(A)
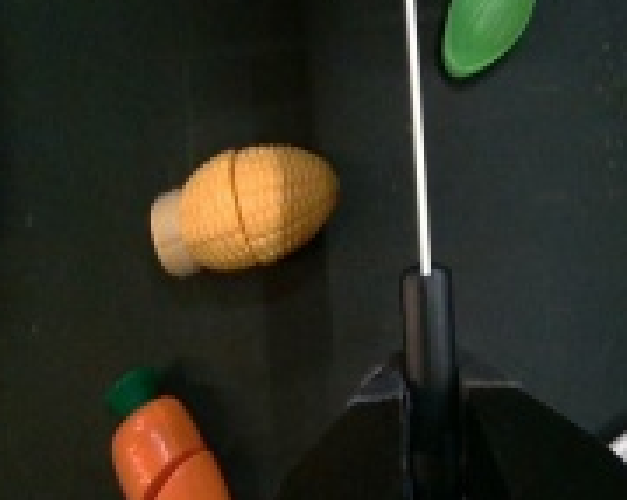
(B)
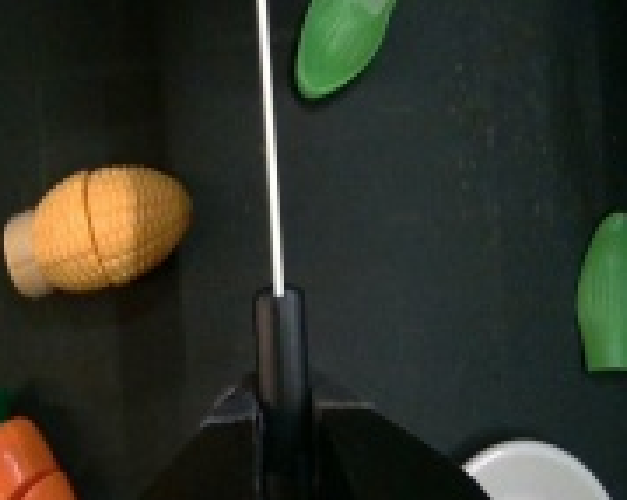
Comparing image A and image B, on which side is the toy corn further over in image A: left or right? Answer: Right.
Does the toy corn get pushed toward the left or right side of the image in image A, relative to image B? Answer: Right.
